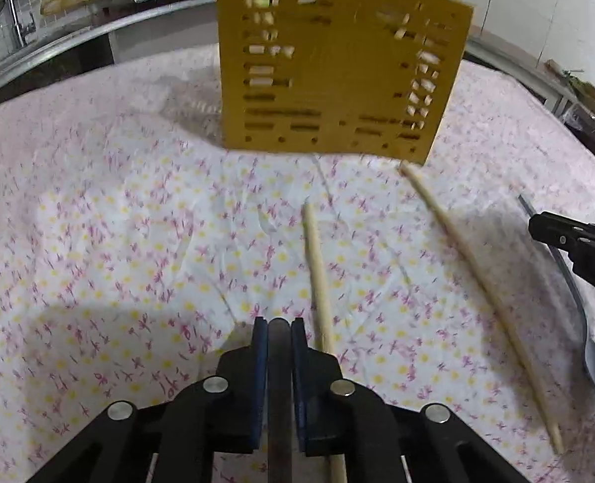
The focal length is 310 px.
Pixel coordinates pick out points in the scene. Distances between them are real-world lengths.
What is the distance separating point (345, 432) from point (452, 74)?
209mm

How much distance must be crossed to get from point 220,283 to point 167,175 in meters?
0.088

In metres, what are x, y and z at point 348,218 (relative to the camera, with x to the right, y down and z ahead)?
(0.030, -0.013, 0.178)

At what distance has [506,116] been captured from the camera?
1.054 ft

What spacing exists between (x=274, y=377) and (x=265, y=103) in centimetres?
15.7

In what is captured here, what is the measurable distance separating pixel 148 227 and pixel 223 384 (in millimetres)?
118

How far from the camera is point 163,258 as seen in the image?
0.151 metres

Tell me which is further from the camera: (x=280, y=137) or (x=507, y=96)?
(x=507, y=96)

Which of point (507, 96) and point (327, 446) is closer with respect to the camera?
point (327, 446)

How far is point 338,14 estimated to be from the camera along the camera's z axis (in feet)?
0.447

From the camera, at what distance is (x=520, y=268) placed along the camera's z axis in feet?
0.560

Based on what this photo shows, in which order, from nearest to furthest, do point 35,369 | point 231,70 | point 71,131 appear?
point 35,369 < point 231,70 < point 71,131

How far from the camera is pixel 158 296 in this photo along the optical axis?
13.8cm

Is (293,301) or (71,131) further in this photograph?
(71,131)

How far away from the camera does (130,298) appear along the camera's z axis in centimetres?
13.5

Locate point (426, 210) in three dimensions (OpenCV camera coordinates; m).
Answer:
(0.086, -0.021, 0.191)

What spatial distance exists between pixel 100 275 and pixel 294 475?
0.136 metres

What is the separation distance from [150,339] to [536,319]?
0.731 feet

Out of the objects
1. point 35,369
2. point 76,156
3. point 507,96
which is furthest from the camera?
point 507,96

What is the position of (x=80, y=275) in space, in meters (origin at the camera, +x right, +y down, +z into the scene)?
(-0.118, 0.018, 0.137)

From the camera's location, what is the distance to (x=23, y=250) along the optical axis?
0.455 feet

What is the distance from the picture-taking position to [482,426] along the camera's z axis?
10.9cm

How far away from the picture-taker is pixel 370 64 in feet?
0.530
